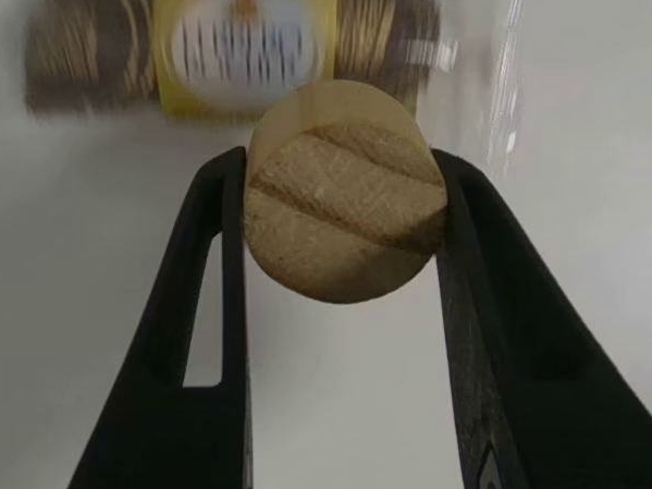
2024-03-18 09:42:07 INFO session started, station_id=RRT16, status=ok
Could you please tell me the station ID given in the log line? RRT16
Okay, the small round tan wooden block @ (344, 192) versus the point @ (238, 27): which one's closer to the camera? The small round tan wooden block.
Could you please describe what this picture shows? A black two-fingered gripper holds a round tan object with grooves across its face above a pale surface, with a blurry brown and yellow package behind it.
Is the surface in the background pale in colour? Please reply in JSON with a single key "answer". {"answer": "yes"}
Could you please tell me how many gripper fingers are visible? There are two gripper fingers visible.
